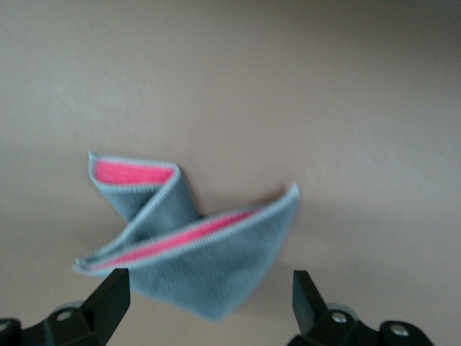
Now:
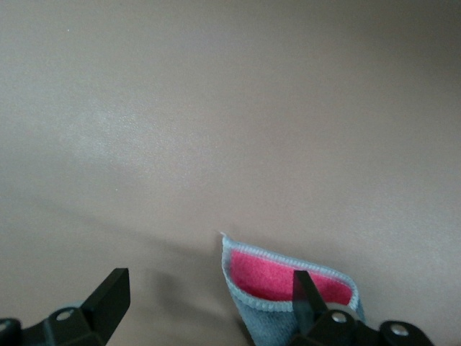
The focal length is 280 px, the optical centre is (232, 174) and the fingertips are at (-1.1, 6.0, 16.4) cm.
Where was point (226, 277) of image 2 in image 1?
[90, 176]
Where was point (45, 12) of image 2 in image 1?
out of view
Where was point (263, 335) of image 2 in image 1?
[121, 209]
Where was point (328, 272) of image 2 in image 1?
[165, 164]
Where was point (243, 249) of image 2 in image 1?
[105, 159]
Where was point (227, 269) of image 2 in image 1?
[93, 172]
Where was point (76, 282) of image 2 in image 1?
out of view
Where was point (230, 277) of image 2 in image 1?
[95, 177]
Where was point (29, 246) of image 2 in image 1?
out of view
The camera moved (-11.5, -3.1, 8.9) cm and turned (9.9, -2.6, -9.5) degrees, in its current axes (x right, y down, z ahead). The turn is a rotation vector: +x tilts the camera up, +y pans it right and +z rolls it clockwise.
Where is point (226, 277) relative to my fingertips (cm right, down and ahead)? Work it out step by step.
Match in image 1: (90, 176)
Lens distortion: small
Corrected for the turn = (90, 176) rotated by (-9.9, 2.6, 9.5) degrees = (102, 202)
Disparity in x = 102 - 226 = -124 px
Pixels from centre = 102 - 232 = -130 px
Depth = (focal length × move right - pixels from centre × move ahead) / disparity = (280 × (-11.5) - (-130) × 8.9) / (-124) = (-3220 - (-1157)) / (-124) = -2063 / (-124) = 16.6 cm
Right of the camera = (x - centre x) × depth / focal length = (226 - 232) × 16.6 / 280 = -0.4 cm
Down from the camera = (y - centre y) × depth / focal length = (277 - 174) × 16.6 / 280 = 6.1 cm
Offset = (right, down, depth) - fingertips = (-0.4, 6.1, 16.6) - (-1.1, 6.0, 16.4) = (0.7, 0.1, 0.2) cm
Is that point where the fingertips would close? yes
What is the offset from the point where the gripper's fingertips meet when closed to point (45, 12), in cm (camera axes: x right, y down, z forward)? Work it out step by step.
Match in image 1: out of view, so can't triangulate
Estimated depth ≈ 19.7 cm
Right of the camera ≈ -13.3 cm
Down from the camera ≈ -11.5 cm
Offset = (right, down, depth) - fingertips = (-13.3, -11.5, 19.7) - (-1.1, 6.0, 16.4) = (-12.2, -17.5, 3.3) cm
Is that point where the fingertips would close? no
